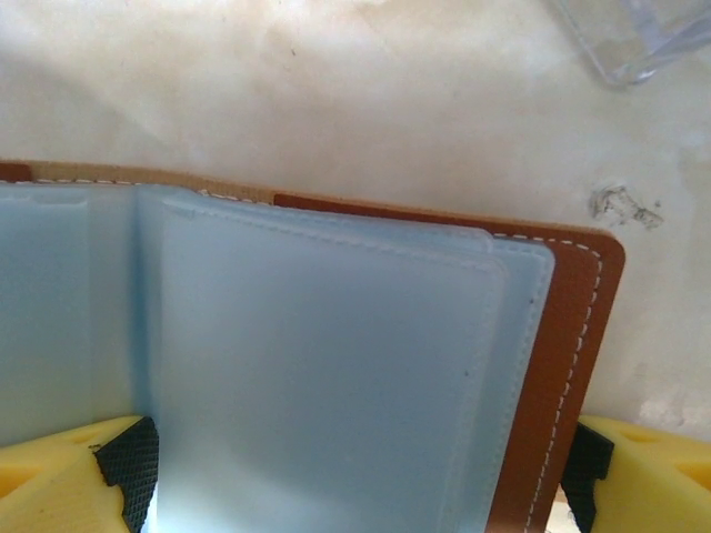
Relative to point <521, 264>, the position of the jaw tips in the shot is lower.
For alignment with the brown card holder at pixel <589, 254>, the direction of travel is right.
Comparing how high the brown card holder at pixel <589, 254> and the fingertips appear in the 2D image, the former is higher.
